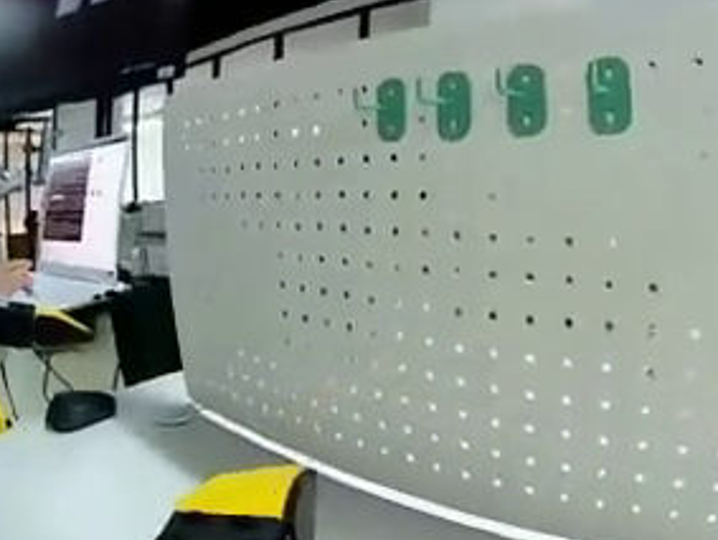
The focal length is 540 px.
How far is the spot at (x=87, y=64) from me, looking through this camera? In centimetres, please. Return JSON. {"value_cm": 74.6}
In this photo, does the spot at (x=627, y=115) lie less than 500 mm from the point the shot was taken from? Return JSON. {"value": true}
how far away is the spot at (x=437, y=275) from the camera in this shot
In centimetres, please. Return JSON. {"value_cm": 36.4}
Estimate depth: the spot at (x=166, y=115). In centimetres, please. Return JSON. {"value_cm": 58.4}
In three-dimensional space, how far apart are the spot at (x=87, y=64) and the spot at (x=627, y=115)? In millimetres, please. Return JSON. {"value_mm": 807}
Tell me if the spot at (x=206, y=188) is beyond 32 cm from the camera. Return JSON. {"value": true}
